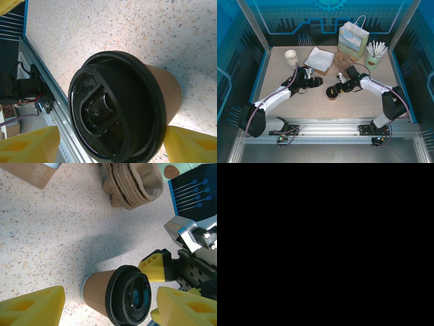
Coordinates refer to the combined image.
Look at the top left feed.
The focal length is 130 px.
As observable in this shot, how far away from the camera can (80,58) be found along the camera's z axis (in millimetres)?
280

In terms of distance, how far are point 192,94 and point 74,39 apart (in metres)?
0.248

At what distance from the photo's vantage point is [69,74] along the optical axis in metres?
0.315

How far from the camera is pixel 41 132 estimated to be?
8.0cm

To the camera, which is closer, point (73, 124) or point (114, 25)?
point (73, 124)

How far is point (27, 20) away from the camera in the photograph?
51.5cm

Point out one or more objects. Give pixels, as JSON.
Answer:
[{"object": "lid", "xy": [115, 109]}]

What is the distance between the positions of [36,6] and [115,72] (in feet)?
1.591

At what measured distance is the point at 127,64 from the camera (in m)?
0.087

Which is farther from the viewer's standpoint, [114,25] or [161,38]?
[114,25]

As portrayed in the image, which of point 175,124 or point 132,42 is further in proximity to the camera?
point 132,42

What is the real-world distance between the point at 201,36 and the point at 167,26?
38 millimetres

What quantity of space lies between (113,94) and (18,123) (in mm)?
808

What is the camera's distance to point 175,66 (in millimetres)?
151

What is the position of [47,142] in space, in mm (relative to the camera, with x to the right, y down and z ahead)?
(-36, 35, 77)

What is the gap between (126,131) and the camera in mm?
75

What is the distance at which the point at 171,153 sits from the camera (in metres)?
0.081

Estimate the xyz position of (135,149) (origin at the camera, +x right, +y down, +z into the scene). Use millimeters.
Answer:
(16, 40, 78)
